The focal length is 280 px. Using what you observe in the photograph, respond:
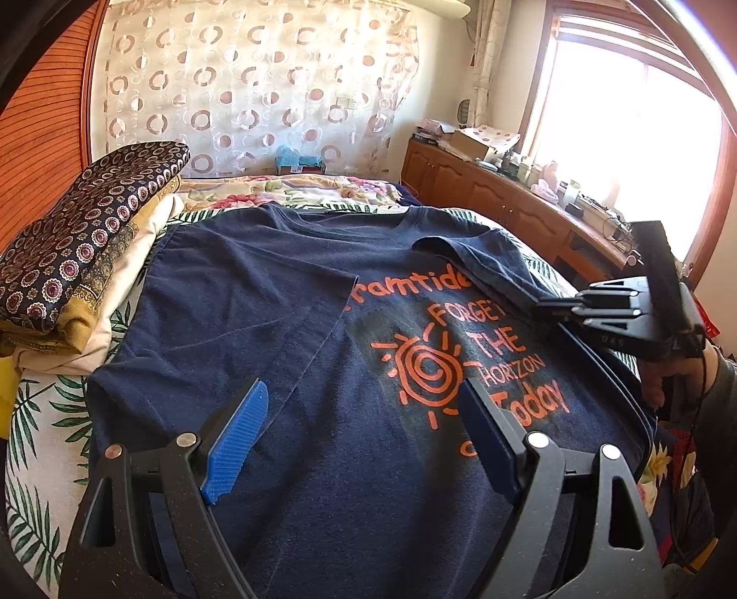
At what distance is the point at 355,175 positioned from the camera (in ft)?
6.406

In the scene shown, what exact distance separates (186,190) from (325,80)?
1.222 m

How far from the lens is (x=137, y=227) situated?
0.184 metres

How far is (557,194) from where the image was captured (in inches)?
49.24

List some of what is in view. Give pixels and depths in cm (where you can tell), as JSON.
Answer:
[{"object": "navy T-shirt", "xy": [286, 323], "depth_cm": 18.8}, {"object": "leaf-print bedsheet", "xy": [42, 415]}]

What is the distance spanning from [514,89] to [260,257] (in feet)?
7.141

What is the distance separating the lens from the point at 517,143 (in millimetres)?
1483

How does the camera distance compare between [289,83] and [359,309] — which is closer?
[359,309]

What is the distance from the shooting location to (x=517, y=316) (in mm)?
250

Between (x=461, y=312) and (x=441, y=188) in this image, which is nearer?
(x=461, y=312)

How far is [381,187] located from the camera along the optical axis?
50.44 inches

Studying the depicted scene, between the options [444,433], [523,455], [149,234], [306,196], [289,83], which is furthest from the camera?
[289,83]

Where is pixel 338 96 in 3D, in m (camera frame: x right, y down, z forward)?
(-0.160, -1.429, 1.516)

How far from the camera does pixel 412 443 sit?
0.466 ft

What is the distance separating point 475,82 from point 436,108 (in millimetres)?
398

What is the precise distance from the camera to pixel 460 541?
0.325 feet

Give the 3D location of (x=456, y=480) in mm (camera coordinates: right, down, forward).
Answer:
(50, 91, 126)

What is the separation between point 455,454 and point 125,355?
0.665 feet
